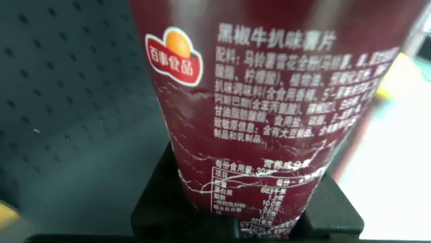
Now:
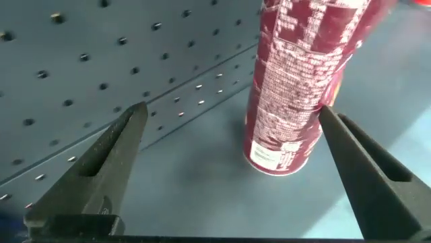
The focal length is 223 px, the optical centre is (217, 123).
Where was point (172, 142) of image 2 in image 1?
[114, 139]
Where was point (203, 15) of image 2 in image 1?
[128, 60]
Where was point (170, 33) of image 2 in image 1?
[108, 70]
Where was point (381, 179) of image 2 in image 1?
on the gripper
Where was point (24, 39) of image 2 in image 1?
[32, 74]
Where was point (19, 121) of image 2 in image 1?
[21, 118]
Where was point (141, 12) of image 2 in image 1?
[92, 60]
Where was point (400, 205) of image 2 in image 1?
on the gripper
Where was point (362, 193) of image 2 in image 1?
on the gripper
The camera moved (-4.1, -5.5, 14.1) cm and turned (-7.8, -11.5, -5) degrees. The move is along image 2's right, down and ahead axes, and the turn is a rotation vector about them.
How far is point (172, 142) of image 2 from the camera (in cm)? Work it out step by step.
Match in image 1: (114, 139)
Lens distortion: small
Corrected for the turn = (114, 139) rotated by (7.8, 11.5, 5) degrees = (165, 102)
Disparity in y = 102 − 142 = -40 px
Pixels from centre = 102 − 123 = -21 px
Depth = (focal length × move down − pixels from centre × move ahead) ÷ disparity = (223 × (-5.5) − (-21) × 14.1) ÷ (-40) = (-1226.5 − (-296.1)) ÷ (-40) = -930.4 ÷ (-40) = 23.3 cm
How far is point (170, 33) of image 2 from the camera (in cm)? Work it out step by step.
Match in image 1: (108, 70)
Lens distortion: small
Corrected for the turn = (108, 70) rotated by (7.8, 11.5, 5) degrees = (162, 34)
Disparity in x = 162 − 170 = -8 px, too small to triangulate
Estimated depth ≈ 16.0 cm
